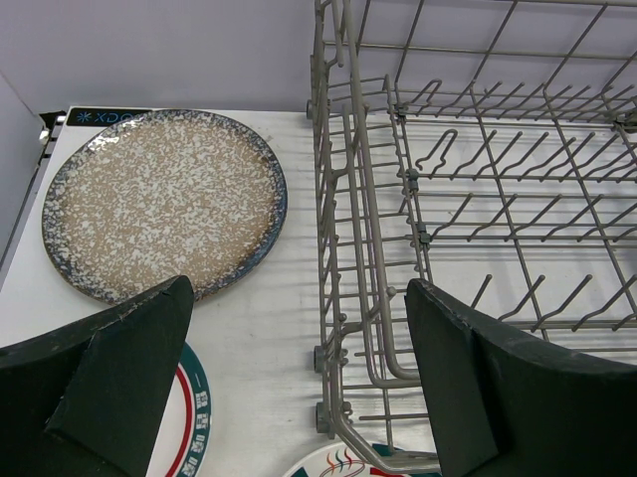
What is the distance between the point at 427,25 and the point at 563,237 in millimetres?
303

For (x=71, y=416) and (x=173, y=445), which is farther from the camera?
(x=173, y=445)

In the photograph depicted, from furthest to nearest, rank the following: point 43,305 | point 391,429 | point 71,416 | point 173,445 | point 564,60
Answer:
1. point 564,60
2. point 43,305
3. point 391,429
4. point 173,445
5. point 71,416

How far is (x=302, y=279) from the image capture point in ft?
1.420

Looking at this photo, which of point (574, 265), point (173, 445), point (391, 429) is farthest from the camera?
point (574, 265)

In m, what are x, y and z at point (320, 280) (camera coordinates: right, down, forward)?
(0.011, 0.042, 0.427)

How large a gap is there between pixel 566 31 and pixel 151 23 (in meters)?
0.496

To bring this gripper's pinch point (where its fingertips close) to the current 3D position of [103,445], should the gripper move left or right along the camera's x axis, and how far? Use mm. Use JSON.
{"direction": "left", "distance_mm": 43}

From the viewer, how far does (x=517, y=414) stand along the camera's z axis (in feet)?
0.224

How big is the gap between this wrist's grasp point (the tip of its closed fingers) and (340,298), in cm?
27.4

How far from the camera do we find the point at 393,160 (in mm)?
509

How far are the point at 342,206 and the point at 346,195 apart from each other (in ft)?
0.055

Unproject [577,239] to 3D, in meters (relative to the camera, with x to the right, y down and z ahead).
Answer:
(0.326, -0.003, 0.472)

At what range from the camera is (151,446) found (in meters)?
0.116

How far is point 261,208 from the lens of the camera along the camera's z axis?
0.462 metres

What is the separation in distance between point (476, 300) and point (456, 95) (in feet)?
1.023

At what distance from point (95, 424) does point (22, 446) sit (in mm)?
19

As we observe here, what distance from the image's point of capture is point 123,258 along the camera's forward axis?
422mm

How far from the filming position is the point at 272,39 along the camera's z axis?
1.524 feet

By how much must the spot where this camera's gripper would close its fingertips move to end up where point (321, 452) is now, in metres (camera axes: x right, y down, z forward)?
(0.015, 0.165, 0.185)

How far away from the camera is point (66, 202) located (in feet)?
1.456

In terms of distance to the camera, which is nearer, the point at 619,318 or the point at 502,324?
the point at 502,324

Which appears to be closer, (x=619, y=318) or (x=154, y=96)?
(x=619, y=318)

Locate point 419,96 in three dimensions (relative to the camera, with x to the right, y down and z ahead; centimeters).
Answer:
(15.0, -20.1, 53.8)

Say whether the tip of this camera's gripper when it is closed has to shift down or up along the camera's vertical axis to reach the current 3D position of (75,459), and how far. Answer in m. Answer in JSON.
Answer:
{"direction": "down", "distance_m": 0.029}

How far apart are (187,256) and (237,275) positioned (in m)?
0.062

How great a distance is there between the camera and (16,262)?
1.388 feet
